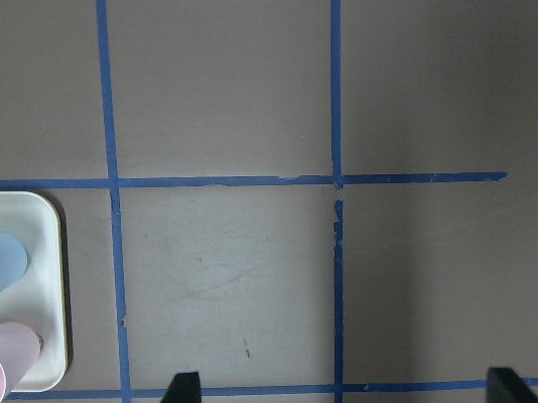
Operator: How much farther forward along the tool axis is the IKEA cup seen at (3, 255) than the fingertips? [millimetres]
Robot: approximately 298 millimetres
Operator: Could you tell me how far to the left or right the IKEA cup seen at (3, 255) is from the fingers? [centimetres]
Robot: left 31.3 centimetres
